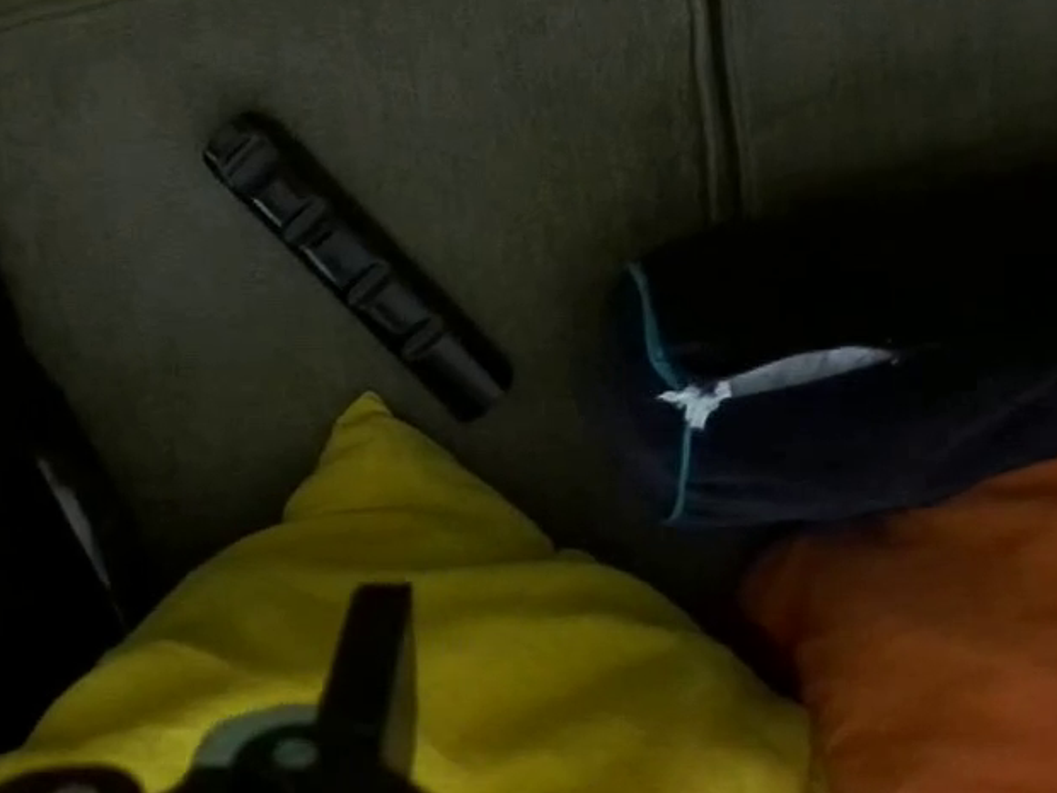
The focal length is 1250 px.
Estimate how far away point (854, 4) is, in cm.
70.8
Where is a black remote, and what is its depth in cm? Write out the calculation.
Position in the image: (259, 162)
Endpoints: (223, 126), (495, 401)
Span in the image = sqrt((495 - 223)^2 + (401 - 126)^2) = 387 px
Real span ≈ 22.0 cm
Distance = focal length * real span / span in the image = 1250 * 22.0 / 387 = 71.1 cm
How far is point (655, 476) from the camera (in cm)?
67.8
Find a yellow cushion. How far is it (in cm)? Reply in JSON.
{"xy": [600, 725], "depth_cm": 64.3}
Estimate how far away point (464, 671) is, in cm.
64.6
